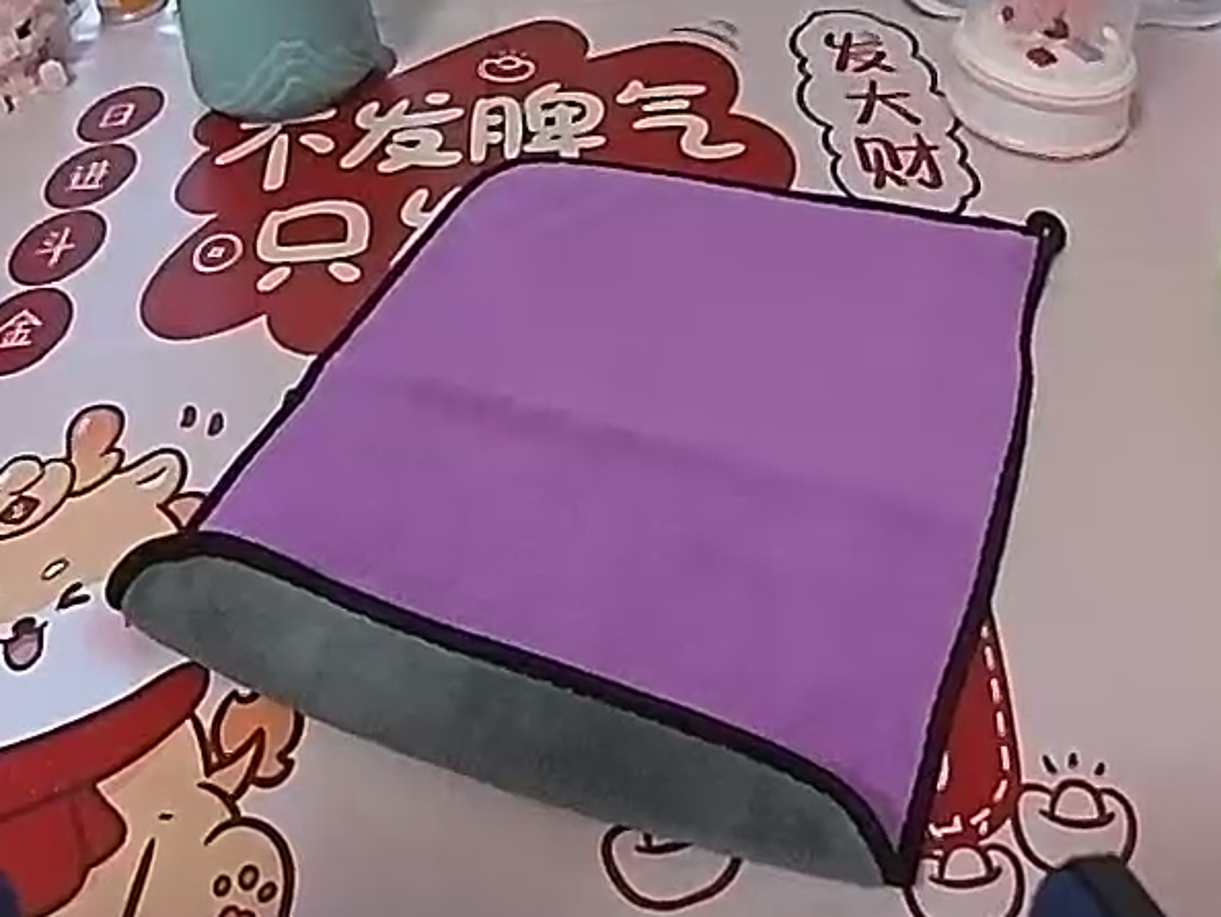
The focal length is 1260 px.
- To protect a centred gripper from the teal canister located at (274, 3), on which side should a bumper pad go, right or left?
A. right
B. left
- B. left
- If someone subtracted the length of the purple towel located at (640, 504) from the length of the teal canister located at (274, 3) and got a positive number, did they make an error?
A. no
B. yes
- B. yes
- If each were laid down on its own shelf, which would need the shorter shelf, the teal canister located at (274, 3) or the purple towel located at (640, 504)?
A. the purple towel
B. the teal canister
- B. the teal canister
- To reach the teal canister located at (274, 3) from the image centre, should the gripper move away from or towards the image's left edge?
A. towards
B. away from
- A. towards
